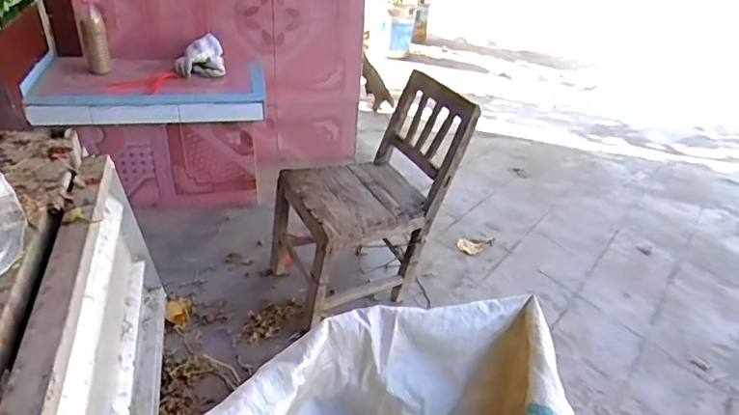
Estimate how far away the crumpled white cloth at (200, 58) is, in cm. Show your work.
Edges: (174, 63), (224, 63)
Actual span ≈ 16.0 cm
Span in the image = 224 - 174 = 50 px
Focal length ≈ 560 px
Distance from the camera = focal length * actual span / span in the image = 560 * 16.0 / 50 = 179.2 cm
